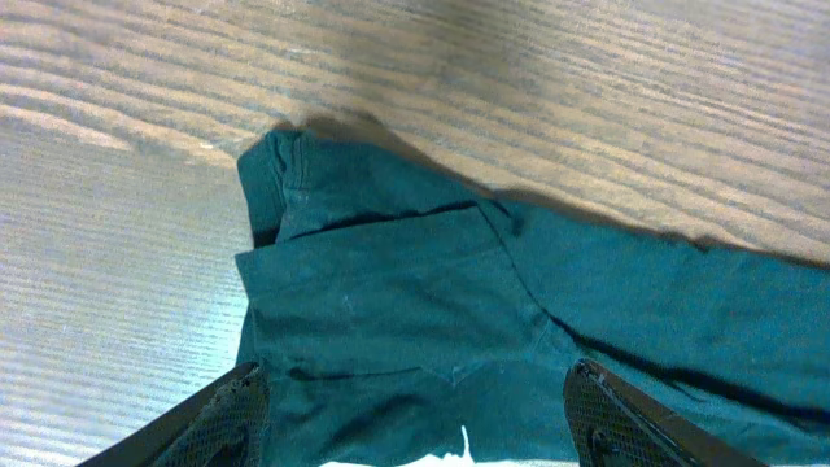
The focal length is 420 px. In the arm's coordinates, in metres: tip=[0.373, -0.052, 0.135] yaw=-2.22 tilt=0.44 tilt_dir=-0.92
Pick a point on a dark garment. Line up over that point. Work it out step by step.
Dark garment: at (436, 293)
Where the gripper would land: (385, 288)
Offset right in the image ~ 0.027 m
Offset up in the image ~ -0.003 m
Image right, in the arm's axes = (cos(yaw), sin(yaw)) = (cos(-2.22), sin(-2.22)) = (-0.605, -0.797)
Image up, in the arm's axes = (-sin(yaw), cos(yaw)) = (0.797, -0.605)
Move = offset right * image right + offset up * image up = 0.027 * (-0.605, -0.797) + (-0.003) * (0.797, -0.605) = (-0.019, -0.020) m
Goal = tip + move = (0.373, -0.052) + (-0.019, -0.020) = (0.354, -0.072) m
Length of the move = sqrt((-0.019)**2 + (-0.020)**2) = 0.028 m
Already lined up (within 0.02 m)? 0.028 >= 0.02, so no
